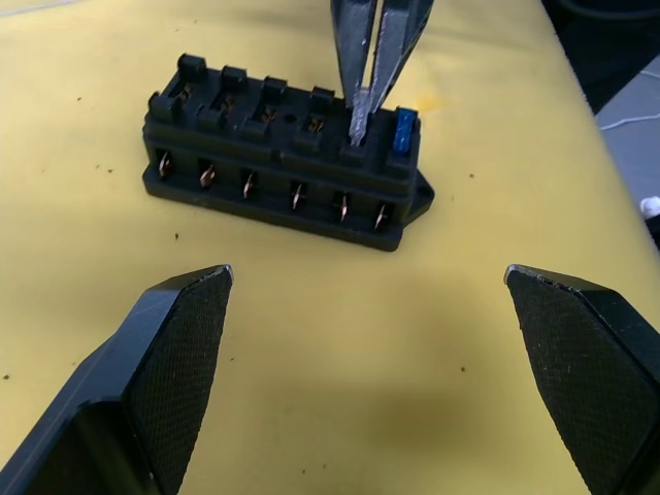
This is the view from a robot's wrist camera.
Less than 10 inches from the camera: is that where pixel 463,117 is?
yes
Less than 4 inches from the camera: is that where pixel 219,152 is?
no
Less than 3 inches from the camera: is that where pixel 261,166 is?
no
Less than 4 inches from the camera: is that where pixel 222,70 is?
no
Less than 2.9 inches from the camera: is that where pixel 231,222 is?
no
